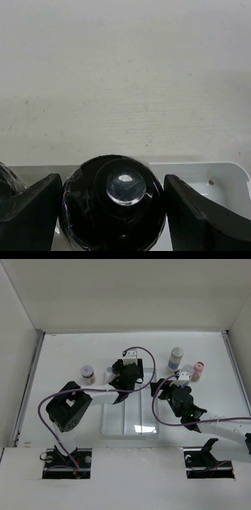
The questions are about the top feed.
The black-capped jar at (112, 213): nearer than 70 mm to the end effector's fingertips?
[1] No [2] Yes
[2]
